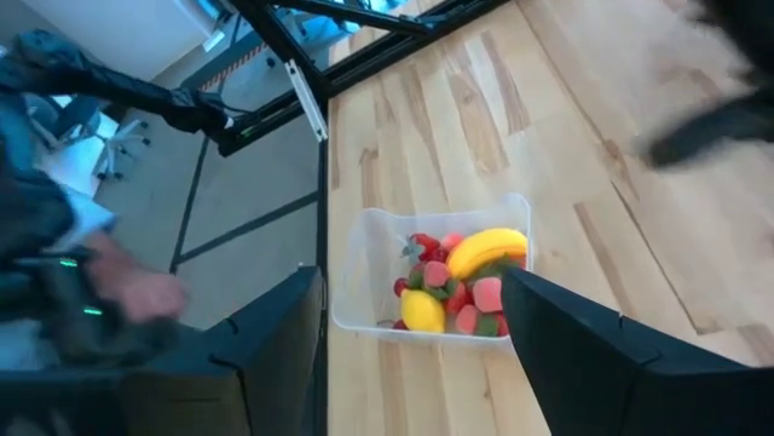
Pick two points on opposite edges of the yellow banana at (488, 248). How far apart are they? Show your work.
Actual size ≈ 8.3 cm
Edge pixels: (448, 264), (524, 235)
Apparent size = √((524 − 448)² + (264 − 235)²) = 81 px
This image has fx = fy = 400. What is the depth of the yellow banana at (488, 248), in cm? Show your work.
Depth = focal length × actual size ÷ apparent size = 400 × 8.3 ÷ 81 = 41.0 cm
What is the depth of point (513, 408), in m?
0.352
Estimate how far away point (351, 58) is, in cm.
77.5
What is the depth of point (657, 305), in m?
0.337
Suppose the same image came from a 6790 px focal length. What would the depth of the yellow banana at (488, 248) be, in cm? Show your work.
Depth = focal length × actual size ÷ apparent size = 6790 × 8.3 ÷ 81 = 695.8 cm
